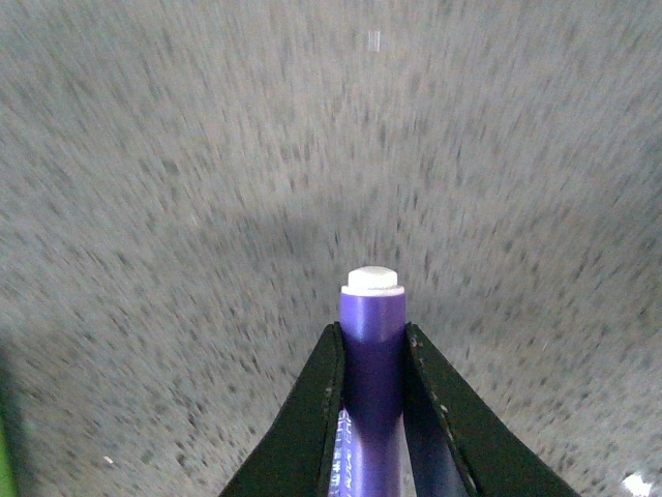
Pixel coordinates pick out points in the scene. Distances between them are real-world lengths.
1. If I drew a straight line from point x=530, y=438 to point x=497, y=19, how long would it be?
147 millimeters
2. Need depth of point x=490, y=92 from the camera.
147 millimeters
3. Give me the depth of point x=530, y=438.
128 millimeters
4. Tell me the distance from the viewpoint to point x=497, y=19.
151 millimeters
